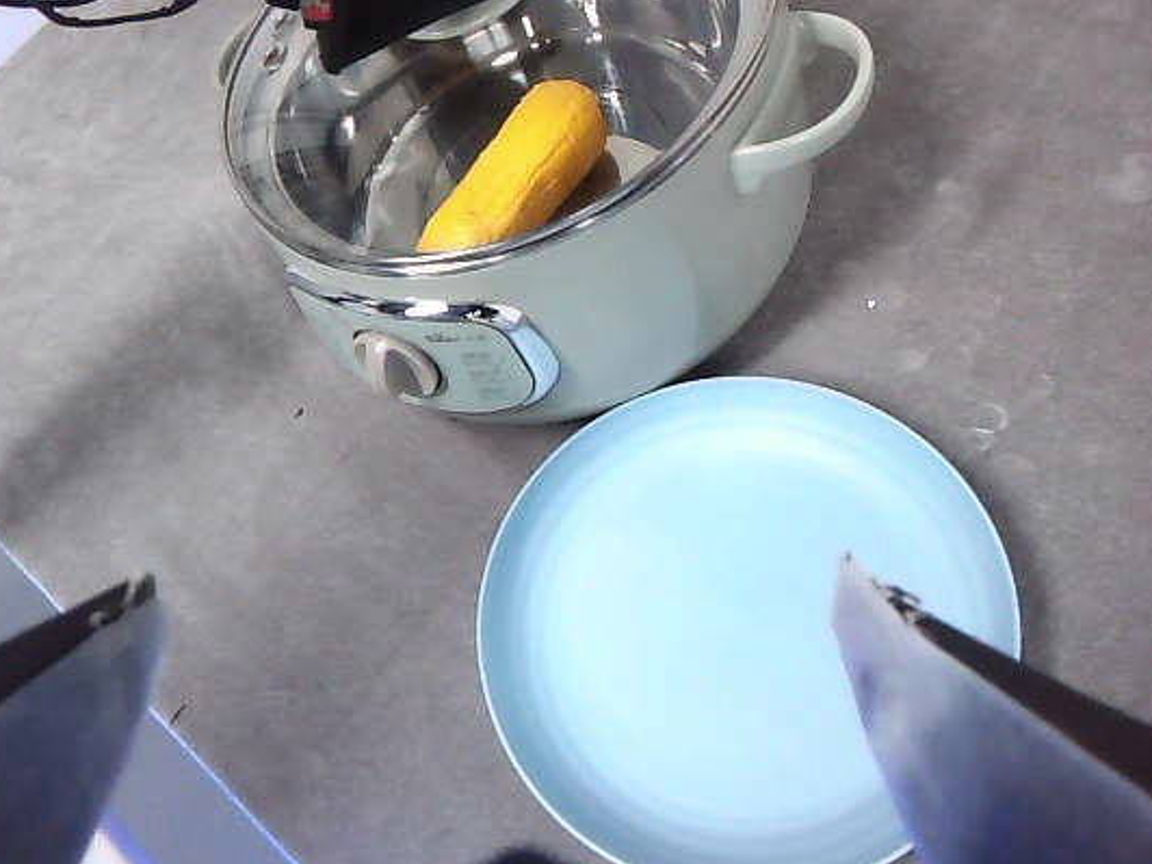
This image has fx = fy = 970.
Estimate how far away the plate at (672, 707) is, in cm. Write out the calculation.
True size: about 19.9 cm
Edges: (608, 855), (864, 403)
Size in the image = sqrt((864 - 608)^2 + (855 - 403)^2) = 519 px
Depth = focal length * true size / size in the image = 970 * 19.9 / 519 = 37.2 cm
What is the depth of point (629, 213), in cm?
34.4
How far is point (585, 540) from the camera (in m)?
0.423
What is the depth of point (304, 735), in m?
0.424
